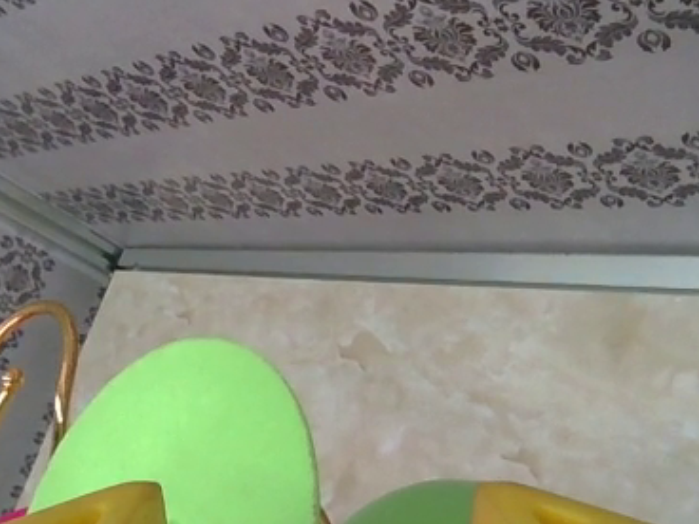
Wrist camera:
The picture puts the spot at [160, 261] at a depth of 79.7cm.
The picture puts the spot at [151, 475] at a depth of 13.6cm.
The picture puts the spot at [580, 71] at a depth of 35.8cm.
The picture puts the spot at [306, 335] at a depth of 60.9cm.
The picture puts the spot at [392, 323] at a depth of 56.5cm.
The picture puts the spot at [333, 481] at a depth of 53.3cm.
